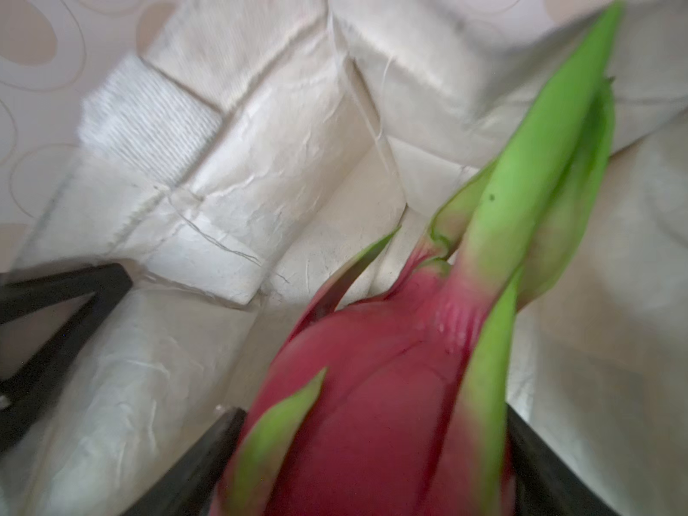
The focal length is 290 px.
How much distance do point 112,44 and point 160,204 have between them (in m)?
0.379

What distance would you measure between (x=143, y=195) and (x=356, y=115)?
105 millimetres

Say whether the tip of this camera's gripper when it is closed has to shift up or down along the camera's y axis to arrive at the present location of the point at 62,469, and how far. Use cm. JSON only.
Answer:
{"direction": "down", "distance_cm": 3.6}

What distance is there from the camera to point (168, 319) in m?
0.178

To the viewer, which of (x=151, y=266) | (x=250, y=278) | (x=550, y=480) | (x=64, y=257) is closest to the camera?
(x=550, y=480)

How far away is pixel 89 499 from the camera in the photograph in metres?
0.134

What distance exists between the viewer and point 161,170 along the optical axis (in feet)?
0.399

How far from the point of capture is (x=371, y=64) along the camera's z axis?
10.8 cm

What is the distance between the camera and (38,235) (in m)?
0.129

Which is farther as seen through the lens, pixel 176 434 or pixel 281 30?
pixel 176 434

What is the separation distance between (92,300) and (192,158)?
9.3 centimetres

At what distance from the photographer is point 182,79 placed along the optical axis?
10.1cm

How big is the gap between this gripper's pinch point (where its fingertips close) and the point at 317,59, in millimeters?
122

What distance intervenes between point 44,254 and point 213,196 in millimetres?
71

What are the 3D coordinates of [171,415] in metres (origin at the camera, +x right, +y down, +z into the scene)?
(-0.094, 0.081, 0.167)

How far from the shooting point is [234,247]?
174mm

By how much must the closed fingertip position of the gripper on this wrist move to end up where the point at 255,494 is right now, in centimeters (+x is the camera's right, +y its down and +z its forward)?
(-2.5, -0.3, -3.2)

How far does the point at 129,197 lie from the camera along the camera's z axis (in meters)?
0.127

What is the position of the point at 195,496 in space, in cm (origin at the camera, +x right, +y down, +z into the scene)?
(-3.1, 4.8, 6.5)

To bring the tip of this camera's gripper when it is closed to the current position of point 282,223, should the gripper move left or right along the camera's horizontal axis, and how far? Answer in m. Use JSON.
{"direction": "left", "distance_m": 0.044}

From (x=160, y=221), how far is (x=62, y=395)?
9.3cm

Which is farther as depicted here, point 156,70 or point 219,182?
point 219,182

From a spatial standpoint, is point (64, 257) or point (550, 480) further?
point (64, 257)

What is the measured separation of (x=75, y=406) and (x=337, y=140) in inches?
6.98

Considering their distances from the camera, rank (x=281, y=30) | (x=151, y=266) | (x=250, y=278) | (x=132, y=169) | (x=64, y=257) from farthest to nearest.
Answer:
1. (x=250, y=278)
2. (x=151, y=266)
3. (x=64, y=257)
4. (x=132, y=169)
5. (x=281, y=30)

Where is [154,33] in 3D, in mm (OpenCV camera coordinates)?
(-57, -64, 92)

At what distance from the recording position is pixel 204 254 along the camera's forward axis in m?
0.169
